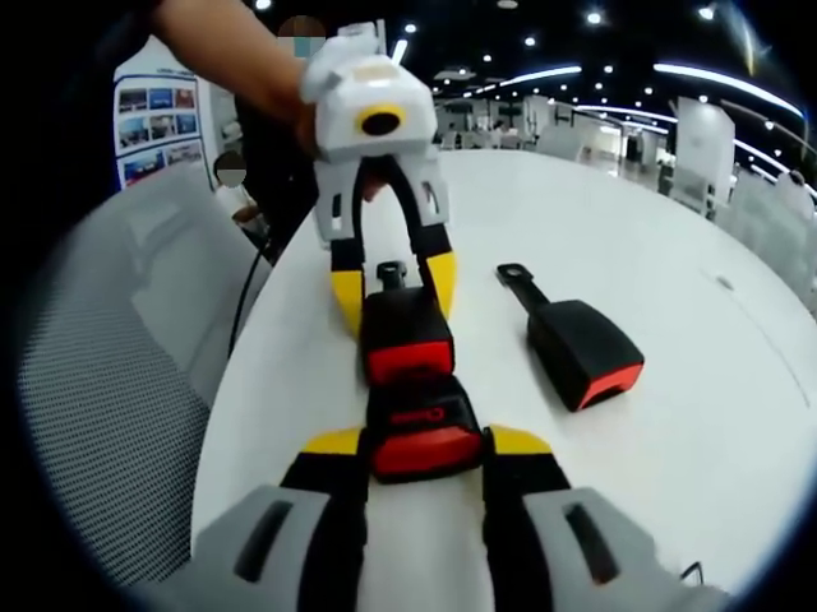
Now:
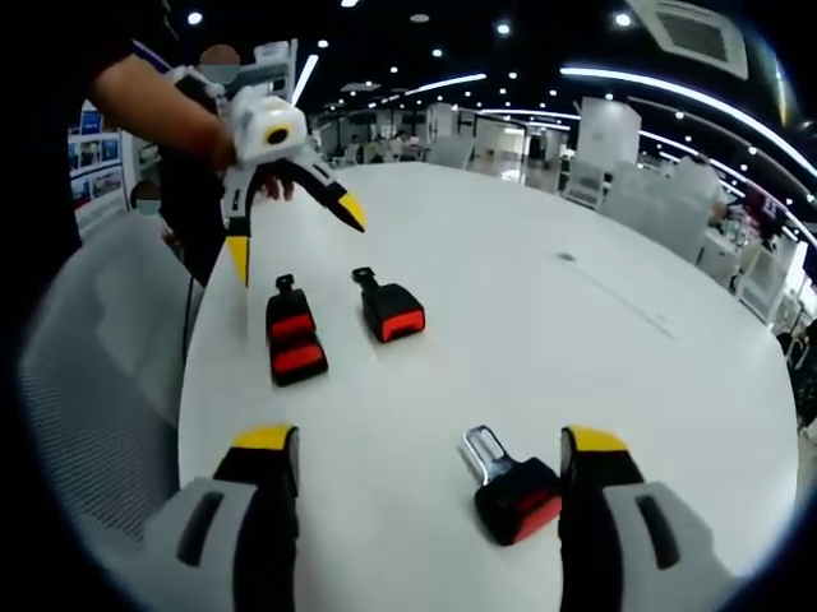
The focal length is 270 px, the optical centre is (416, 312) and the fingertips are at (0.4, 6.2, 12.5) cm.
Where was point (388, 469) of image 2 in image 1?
out of view
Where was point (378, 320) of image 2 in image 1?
[580, 376]
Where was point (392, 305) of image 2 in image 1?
[599, 353]
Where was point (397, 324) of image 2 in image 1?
[607, 384]
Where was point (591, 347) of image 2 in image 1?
out of view
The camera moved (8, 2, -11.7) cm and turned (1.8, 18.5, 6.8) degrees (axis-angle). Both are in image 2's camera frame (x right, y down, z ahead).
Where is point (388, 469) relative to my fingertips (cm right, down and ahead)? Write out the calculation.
Match in image 1: out of view, so can't triangulate
Estimated depth ≈ 16.2 cm
Right of the camera ≈ -1.9 cm
Down from the camera ≈ 10.8 cm
From the fingertips = (right, down, depth) - fingertips = (-1.9, 10.8, 16.2) - (0.4, 6.2, 12.5) = (-2.3, 4.6, 3.7) cm
Would the fingertips close on that exact spot? no
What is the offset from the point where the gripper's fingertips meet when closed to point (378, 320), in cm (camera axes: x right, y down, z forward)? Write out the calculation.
Match in image 1: (580, 376)
Lens distortion: too large to triangulate
Estimated depth ≈ 24.9 cm
Right of the camera = (x - centre x) * depth / focal length = (378 - 416) * 24.9 / 270 = -3.5 cm
Down from the camera = (y - centre y) * depth / focal length = (320 - 312) * 24.9 / 270 = 0.7 cm
From the fingertips = (right, down, depth) - fingertips = (-3.5, 0.7, 24.9) - (0.4, 6.2, 12.5) = (-3.9, -5.5, 12.4) cm
Would the fingertips close on that exact spot? no
